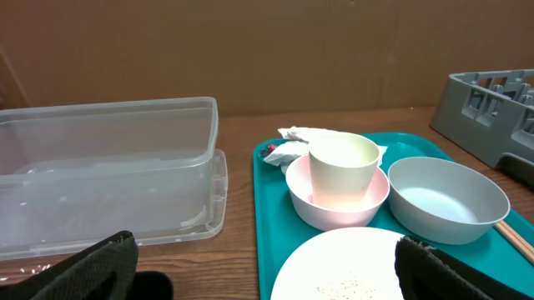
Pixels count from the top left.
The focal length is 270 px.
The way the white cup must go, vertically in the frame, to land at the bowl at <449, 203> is down.
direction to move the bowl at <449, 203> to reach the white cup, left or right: left
